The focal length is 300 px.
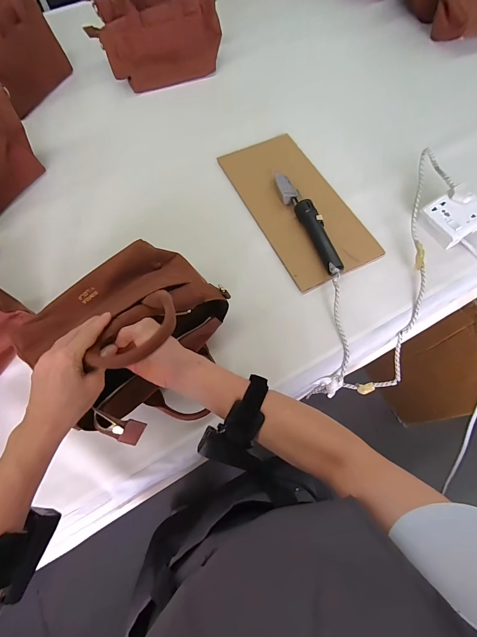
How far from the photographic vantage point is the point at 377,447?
1.419m

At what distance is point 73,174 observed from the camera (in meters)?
0.688

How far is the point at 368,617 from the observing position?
161mm

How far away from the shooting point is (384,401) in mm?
1305

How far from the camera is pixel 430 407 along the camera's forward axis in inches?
40.87

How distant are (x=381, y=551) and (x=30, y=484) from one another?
0.282 meters

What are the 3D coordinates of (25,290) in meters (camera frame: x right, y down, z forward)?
(-0.398, -0.052, 0.564)

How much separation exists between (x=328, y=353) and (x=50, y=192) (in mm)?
684

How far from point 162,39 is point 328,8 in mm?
800

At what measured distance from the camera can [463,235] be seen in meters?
0.573

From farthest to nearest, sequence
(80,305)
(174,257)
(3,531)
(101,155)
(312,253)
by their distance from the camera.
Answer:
(101,155) → (312,253) → (174,257) → (80,305) → (3,531)

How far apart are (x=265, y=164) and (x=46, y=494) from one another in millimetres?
713

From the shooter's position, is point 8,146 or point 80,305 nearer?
point 80,305

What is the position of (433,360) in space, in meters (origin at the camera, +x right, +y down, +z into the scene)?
(0.587, 0.125, 0.907)

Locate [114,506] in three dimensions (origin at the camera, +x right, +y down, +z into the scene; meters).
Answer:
(-0.182, 0.274, 0.440)

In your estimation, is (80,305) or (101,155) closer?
(80,305)

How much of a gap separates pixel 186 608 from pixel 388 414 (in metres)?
1.317

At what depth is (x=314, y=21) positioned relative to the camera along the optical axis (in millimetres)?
1196

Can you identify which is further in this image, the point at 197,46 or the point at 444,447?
the point at 444,447

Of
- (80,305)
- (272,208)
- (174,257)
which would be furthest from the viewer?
(272,208)

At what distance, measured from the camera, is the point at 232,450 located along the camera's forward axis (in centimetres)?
33.5

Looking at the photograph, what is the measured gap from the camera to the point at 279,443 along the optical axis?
0.310m

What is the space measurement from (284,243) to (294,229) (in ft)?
0.131
